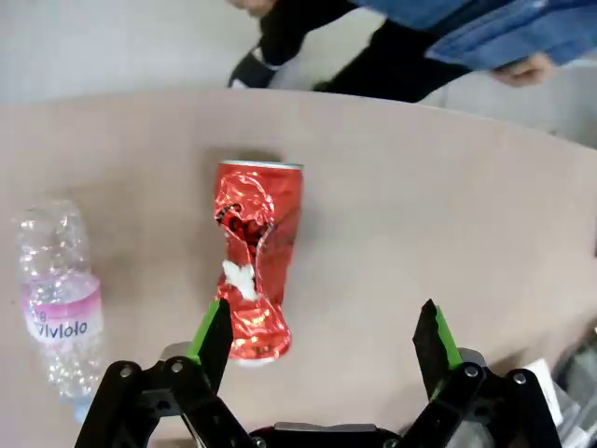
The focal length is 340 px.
depth from camera for the plastic bottle located at [59, 300]
The distance from the camera to the plastic bottle located at [59, 300] is 16.3 centimetres.

Depth check: which is nearer the camera, the red can located at [256, 265] or the spot at pixel [188, 316]?
Between the red can located at [256, 265] and the spot at pixel [188, 316], the one that comes first in depth is the red can located at [256, 265].

What is the depth value of the spot at pixel [86, 181]?
In this image, the depth of the spot at pixel [86, 181] is roughly 19.6 centimetres.

Where along the depth axis is the spot at pixel [313, 115], counting from the camera?
Relative to the camera, the spot at pixel [313, 115] sits at a depth of 22.8 centimetres.

